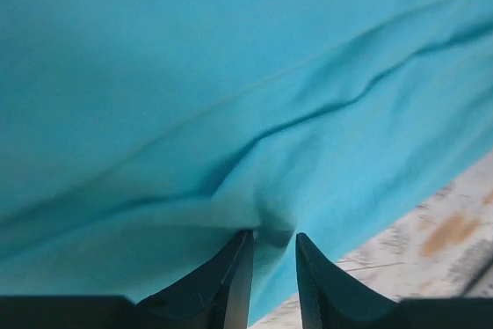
[INFO] lateral correction for the teal fabric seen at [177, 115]: left
[INFO] the teal fabric distance from viewpoint (inches): 4
